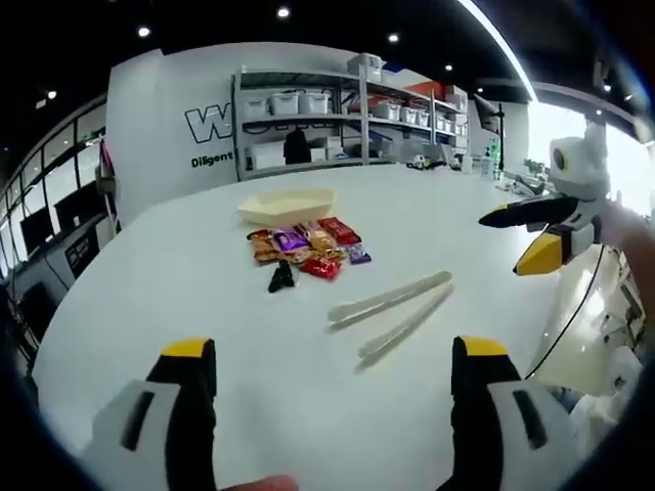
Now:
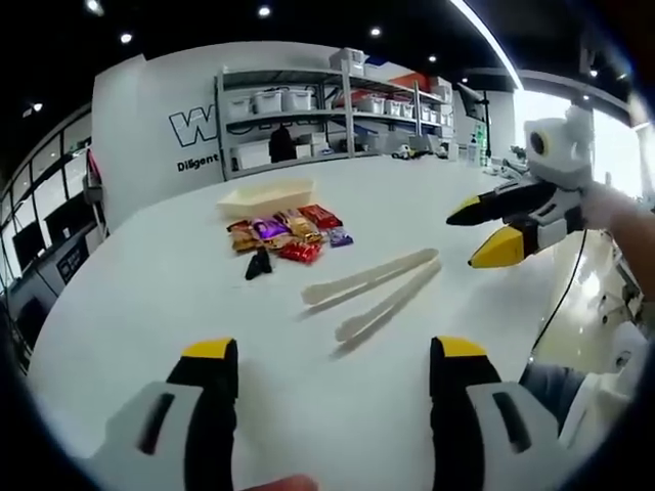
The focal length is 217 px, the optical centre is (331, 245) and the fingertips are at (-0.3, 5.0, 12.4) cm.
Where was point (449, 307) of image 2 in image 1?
[461, 326]
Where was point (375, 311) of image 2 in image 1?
[394, 331]
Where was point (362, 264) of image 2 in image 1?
[381, 285]
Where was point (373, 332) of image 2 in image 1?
[391, 350]
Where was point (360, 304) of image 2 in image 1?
[381, 324]
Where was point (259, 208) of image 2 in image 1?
[280, 218]
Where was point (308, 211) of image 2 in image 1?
[328, 224]
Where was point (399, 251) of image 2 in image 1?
[415, 273]
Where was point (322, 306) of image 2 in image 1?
[344, 323]
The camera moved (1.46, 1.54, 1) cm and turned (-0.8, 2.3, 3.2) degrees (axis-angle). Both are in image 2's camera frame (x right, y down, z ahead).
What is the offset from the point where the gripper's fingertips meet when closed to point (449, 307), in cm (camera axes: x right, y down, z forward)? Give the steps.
In image 1: (461, 326)
Lens distortion: too large to triangulate
Depth ≈ 14.9 cm
Right of the camera ≈ 9.4 cm
Down from the camera ≈ 4.9 cm
Offset = (right, down, depth) - fingertips = (9.4, 4.9, 14.9) - (-0.3, 5.0, 12.4) = (9.7, -0.1, 2.5) cm
Between the fingers? no
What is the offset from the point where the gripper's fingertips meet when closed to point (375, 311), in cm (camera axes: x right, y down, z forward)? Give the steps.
In image 1: (394, 331)
Lens distortion: too large to triangulate
Depth ≈ 15.7 cm
Right of the camera ≈ 3.3 cm
Down from the camera ≈ 5.0 cm
Offset = (right, down, depth) - fingertips = (3.3, 5.0, 15.7) - (-0.3, 5.0, 12.4) = (3.6, 0.0, 3.3) cm
Between the fingers? no
